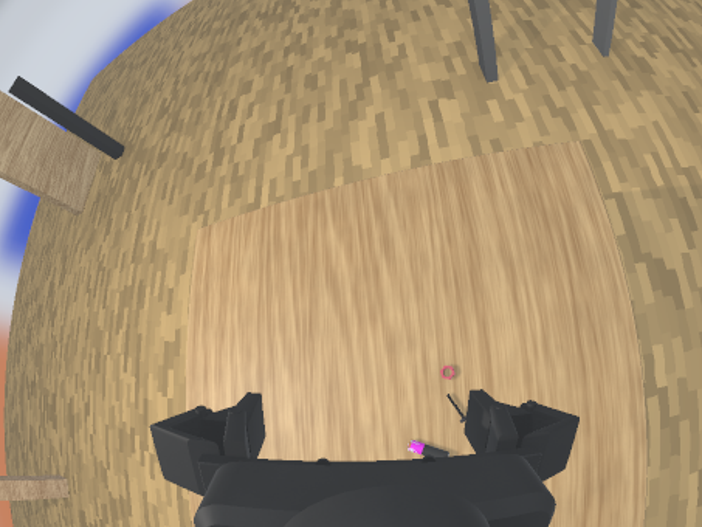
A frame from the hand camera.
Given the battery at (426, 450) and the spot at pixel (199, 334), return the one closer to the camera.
Of the battery at (426, 450) and the spot at pixel (199, 334), nearest the camera position is the battery at (426, 450).
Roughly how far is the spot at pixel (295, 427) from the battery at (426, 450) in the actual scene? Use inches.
A straight line from the spot at pixel (295, 427) to the battery at (426, 450) would be 7.5 inches long.
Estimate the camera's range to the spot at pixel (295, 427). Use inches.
The camera is separated from the spot at pixel (295, 427) by 18.3 inches.
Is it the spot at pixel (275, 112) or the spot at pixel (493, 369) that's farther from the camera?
Comparing how far the spot at pixel (275, 112) and the spot at pixel (493, 369) are from the camera, the farther is the spot at pixel (275, 112).
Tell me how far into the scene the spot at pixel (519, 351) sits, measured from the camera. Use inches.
In camera coordinates, the spot at pixel (519, 351) has a depth of 15.5 inches.
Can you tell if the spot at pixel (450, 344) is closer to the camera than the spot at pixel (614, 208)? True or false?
True.
